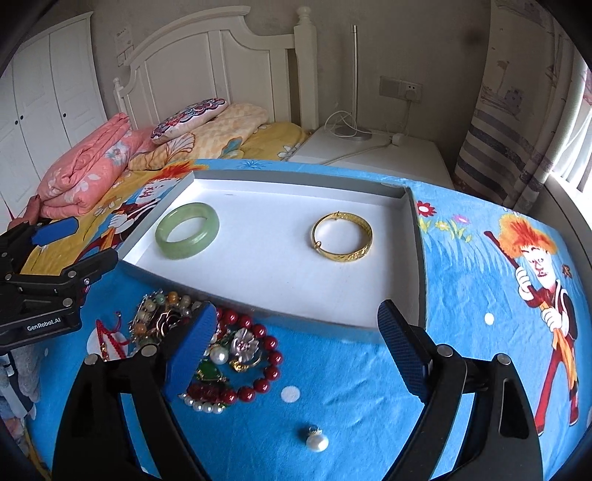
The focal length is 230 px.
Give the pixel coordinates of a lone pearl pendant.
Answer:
(316, 441)

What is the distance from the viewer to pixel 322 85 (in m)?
0.792

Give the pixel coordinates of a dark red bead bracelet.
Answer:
(256, 356)

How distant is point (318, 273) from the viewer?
0.196 meters

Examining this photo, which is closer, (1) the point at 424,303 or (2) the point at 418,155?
(1) the point at 424,303

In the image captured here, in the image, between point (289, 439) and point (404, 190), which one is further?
point (404, 190)

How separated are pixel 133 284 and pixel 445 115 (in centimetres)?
108.0

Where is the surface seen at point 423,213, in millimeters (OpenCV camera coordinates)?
(153, -38, 246)

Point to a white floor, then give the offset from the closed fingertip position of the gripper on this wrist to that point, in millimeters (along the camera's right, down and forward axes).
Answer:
[281,273], offset (-15, -12, 69)

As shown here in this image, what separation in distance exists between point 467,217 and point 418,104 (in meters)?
0.750

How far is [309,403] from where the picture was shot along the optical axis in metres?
0.126

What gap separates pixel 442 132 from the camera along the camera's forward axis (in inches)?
28.81

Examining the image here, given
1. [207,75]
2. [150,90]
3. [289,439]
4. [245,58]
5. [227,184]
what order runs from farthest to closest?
[150,90]
[207,75]
[245,58]
[227,184]
[289,439]

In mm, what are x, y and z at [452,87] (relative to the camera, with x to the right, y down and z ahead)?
(610, -617, 579)

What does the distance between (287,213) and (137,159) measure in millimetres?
954

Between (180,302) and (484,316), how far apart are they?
265mm

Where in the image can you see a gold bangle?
(342, 236)

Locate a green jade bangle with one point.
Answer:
[187, 230]

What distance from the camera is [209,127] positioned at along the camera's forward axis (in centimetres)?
74.2

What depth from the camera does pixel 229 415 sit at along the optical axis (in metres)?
0.120

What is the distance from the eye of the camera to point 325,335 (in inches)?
6.06

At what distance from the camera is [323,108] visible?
0.865 meters
